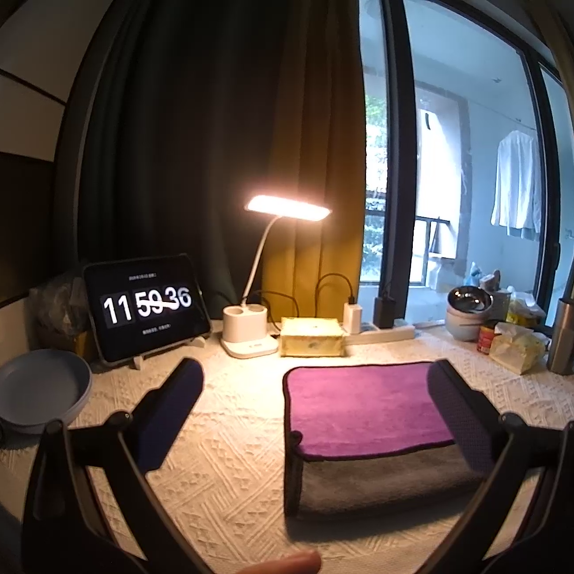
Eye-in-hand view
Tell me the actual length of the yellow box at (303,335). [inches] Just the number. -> 4.7
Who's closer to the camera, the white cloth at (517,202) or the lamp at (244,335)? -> lamp
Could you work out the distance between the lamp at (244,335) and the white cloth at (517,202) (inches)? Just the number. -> 80.0
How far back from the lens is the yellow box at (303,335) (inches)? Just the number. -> 19.4
